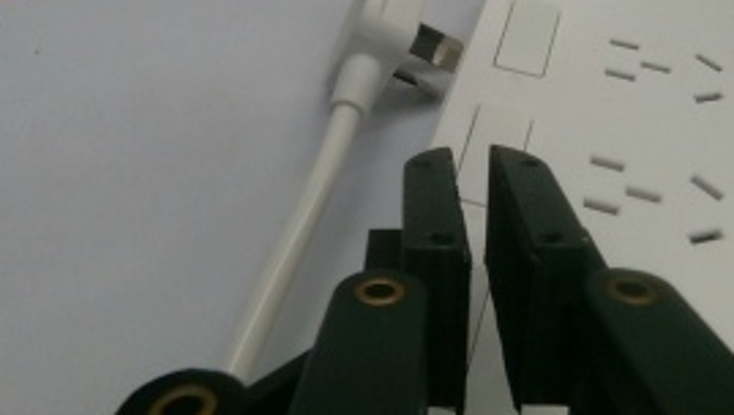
Input: What depth does the camera see the surface at (683, 6) at?
Output: Around 0.167 m.
Input: how far behind the surface at (367, 315), depth-wise, is the surface at (544, 28)?
Output: It's 0.095 m deeper.
Input: Am I right that the surface at (656, 323) is closer to the camera than the surface at (530, 77), or not? (Y/N)
Output: Y
Input: distance from camera to the surface at (424, 124)?
Output: Close to 0.178 m.
